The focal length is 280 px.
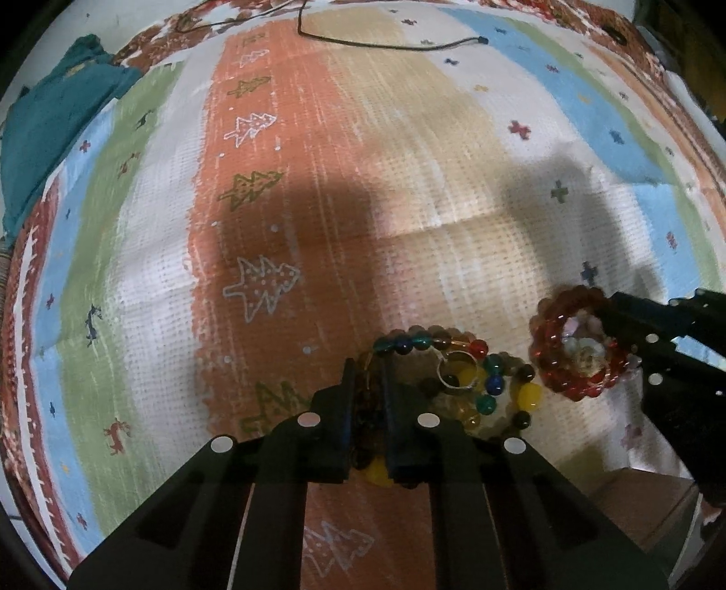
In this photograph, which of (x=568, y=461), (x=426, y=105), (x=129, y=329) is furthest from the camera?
(x=426, y=105)

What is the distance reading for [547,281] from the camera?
0.130 metres

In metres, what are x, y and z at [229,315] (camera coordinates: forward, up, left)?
(0.130, -0.010, 0.068)

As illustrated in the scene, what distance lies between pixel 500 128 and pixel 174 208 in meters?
0.234

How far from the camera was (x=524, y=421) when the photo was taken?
0.108 meters

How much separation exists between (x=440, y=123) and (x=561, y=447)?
21.3 cm

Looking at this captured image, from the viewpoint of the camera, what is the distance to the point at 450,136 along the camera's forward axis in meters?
0.157

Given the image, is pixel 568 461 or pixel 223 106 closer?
pixel 568 461

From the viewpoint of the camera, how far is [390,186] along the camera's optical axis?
149mm

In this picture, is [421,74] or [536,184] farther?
[421,74]

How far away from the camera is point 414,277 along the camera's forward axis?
134 millimetres

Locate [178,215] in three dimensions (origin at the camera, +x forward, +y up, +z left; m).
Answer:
(0.149, 0.053, 0.121)

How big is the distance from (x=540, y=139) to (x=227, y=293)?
234 millimetres

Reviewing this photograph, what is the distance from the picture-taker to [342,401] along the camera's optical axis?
0.085 meters

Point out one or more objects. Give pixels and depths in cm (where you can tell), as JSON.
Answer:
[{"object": "colourful striped mat", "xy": [408, 180], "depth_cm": 14.9}, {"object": "black cable", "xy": [385, 46]}, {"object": "silver ring", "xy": [456, 371]}, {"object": "teal cloth", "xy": [58, 117]}, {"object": "red bead bracelet", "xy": [544, 358]}]

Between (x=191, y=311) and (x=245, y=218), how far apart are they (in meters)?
0.060

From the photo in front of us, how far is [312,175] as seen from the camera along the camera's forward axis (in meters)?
0.153

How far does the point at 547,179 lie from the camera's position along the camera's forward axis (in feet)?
0.473
